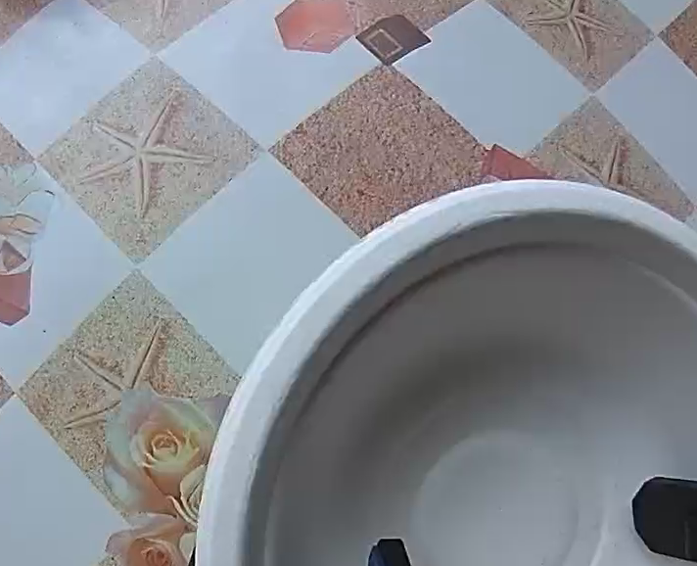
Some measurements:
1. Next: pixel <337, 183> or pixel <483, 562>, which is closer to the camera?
pixel <483, 562>
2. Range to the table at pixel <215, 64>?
214 mm
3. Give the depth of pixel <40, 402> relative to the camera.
178 mm
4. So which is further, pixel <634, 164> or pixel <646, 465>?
pixel <634, 164>
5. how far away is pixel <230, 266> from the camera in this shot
195 mm
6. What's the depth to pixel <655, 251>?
101 mm
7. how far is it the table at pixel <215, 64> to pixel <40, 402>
137 mm
